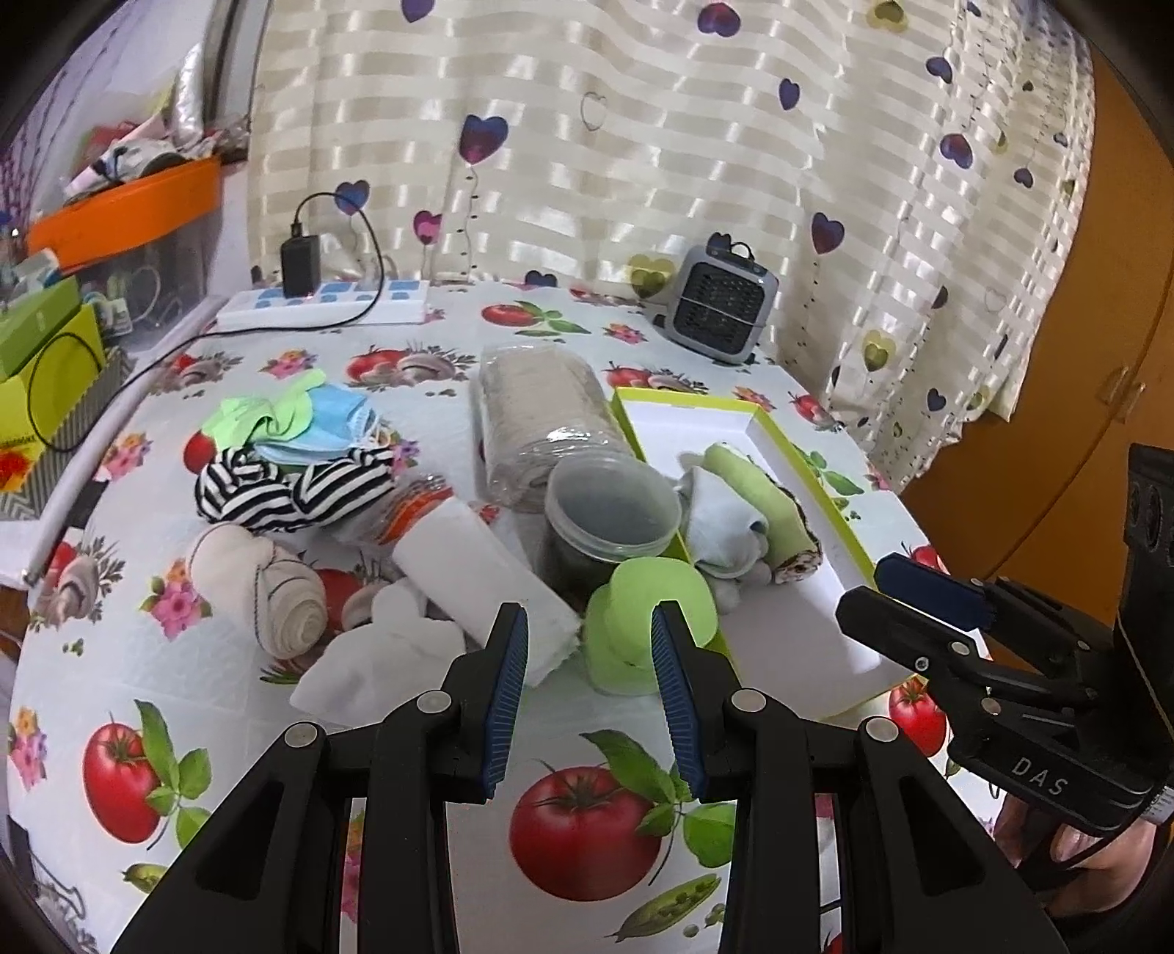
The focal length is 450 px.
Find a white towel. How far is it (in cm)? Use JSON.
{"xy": [450, 555], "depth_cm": 21.9}
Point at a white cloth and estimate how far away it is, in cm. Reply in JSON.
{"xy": [250, 581], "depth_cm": 15.9}
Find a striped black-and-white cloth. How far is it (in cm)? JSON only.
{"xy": [242, 488], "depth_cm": 20.1}
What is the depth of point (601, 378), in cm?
43.2
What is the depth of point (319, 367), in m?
0.350
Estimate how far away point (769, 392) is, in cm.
51.4
